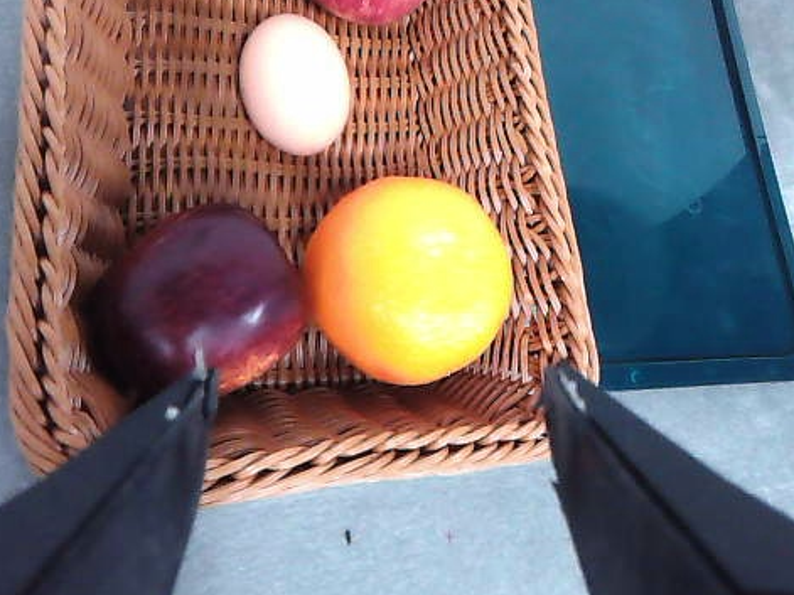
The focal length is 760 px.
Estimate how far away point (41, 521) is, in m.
0.081
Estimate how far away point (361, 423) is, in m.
0.261
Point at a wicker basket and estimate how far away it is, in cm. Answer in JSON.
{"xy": [139, 134], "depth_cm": 30.4}
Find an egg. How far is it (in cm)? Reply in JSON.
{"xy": [292, 71], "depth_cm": 29.6}
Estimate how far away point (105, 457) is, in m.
0.095
